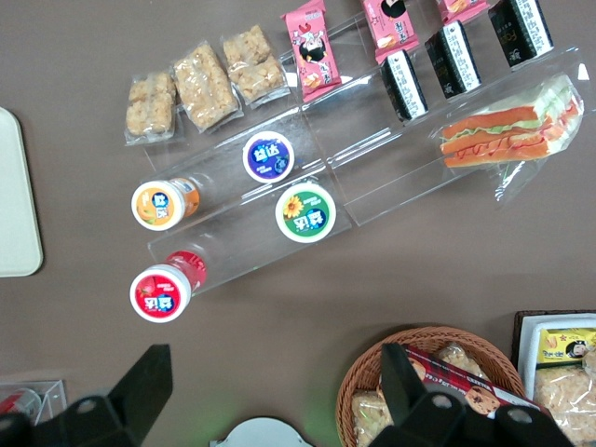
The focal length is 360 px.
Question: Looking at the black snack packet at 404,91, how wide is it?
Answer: 0.033 meters

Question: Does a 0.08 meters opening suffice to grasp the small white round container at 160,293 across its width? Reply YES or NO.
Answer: YES

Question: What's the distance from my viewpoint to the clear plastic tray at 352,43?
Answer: 0.516 meters

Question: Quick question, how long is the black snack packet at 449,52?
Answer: 0.071 meters

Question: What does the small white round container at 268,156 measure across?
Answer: 0.055 meters

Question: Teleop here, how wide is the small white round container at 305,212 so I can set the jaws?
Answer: 0.054 meters

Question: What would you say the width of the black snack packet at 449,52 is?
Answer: 0.043 meters

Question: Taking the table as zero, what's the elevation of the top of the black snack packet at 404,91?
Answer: 0.145 meters

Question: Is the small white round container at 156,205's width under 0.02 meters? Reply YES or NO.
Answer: NO

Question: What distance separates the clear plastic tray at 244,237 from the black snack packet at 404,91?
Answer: 0.317 meters

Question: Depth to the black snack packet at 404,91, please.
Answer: 0.391 meters

